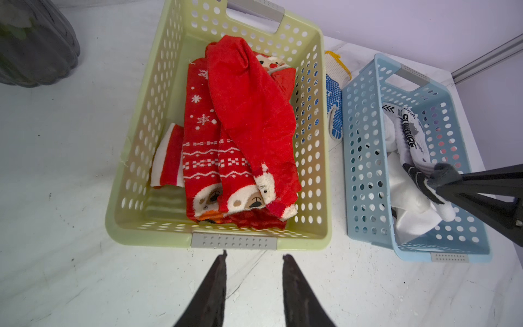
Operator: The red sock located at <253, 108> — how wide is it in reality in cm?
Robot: The true width of the red sock located at <253, 108> is 7.9 centimeters.
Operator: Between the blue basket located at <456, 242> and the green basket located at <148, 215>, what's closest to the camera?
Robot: Of the blue basket located at <456, 242> and the green basket located at <148, 215>, the one in front from the camera's view is the green basket.
